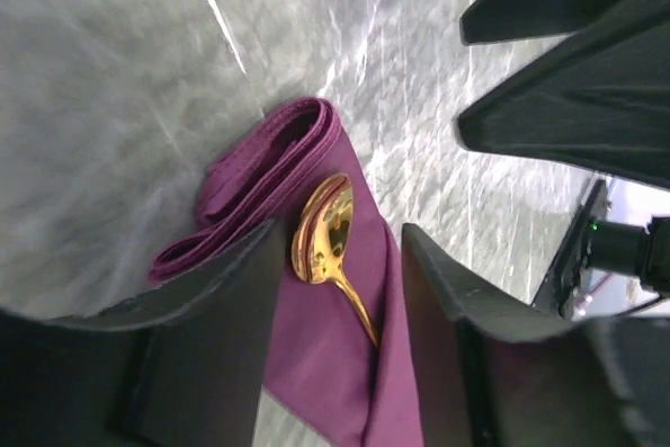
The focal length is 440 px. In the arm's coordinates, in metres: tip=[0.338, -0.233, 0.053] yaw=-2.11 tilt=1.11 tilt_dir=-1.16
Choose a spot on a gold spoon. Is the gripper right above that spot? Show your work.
Gold spoon: at (321, 238)
Going straight down, the gripper lands at: (314, 227)
Error right in the picture ≈ 0.004 m
Error up in the picture ≈ -0.005 m
Picture right, in the arm's axes = (cos(yaw), sin(yaw)) = (cos(-2.11), sin(-2.11)) = (-0.513, -0.858)
Picture up, in the arm's axes = (-sin(yaw), cos(yaw)) = (0.858, -0.513)
Move = error right × picture right + error up × picture up = 0.004 × (-0.513, -0.858) + (-0.005) × (0.858, -0.513) = (-0.006, -0.001) m
New position = tip + move = (0.338, -0.233) + (-0.006, -0.001) = (0.332, -0.234) m
Length of the move = √((-0.006)² + (-0.001)²) = 0.006 m
Lined up (within 0.02 m)? 0.006 < 0.02, so yes
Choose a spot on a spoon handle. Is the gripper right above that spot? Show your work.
Spoon handle: at (341, 283)
Going straight down, the gripper lands at: (314, 227)
Error right in the picture ≈ 0.030 m
Error up in the picture ≈ -0.030 m
Picture right, in the arm's axes = (cos(yaw), sin(yaw)) = (cos(-2.11), sin(-2.11)) = (-0.513, -0.858)
Picture up, in the arm's axes = (-sin(yaw), cos(yaw)) = (0.858, -0.513)
Move = error right × picture right + error up × picture up = 0.030 × (-0.513, -0.858) + (-0.030) × (0.858, -0.513) = (-0.041, -0.010) m
New position = tip + move = (0.338, -0.233) + (-0.041, -0.010) = (0.297, -0.243) m
Length of the move = √((-0.041)² + (-0.010)²) = 0.042 m
Lined up (within 0.02 m)? 0.042 ≥ 0.02, so no
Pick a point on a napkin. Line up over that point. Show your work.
Napkin: at (351, 390)
Going straight down, the gripper lands at: (314, 227)
Error right in the picture ≈ 0.042 m
Error up in the picture ≈ -0.086 m
Picture right, in the arm's axes = (cos(yaw), sin(yaw)) = (cos(-2.11), sin(-2.11)) = (-0.513, -0.858)
Picture up, in the arm's axes = (-sin(yaw), cos(yaw)) = (0.858, -0.513)
Move = error right × picture right + error up × picture up = 0.042 × (-0.513, -0.858) + (-0.086) × (0.858, -0.513) = (-0.095, 0.008) m
New position = tip + move = (0.338, -0.233) + (-0.095, 0.008) = (0.243, -0.225) m
Length of the move = √((-0.095)² + 0.008²) = 0.095 m
Lined up to begin with (within 0.02 m)? 0.095 ≥ 0.02, so no
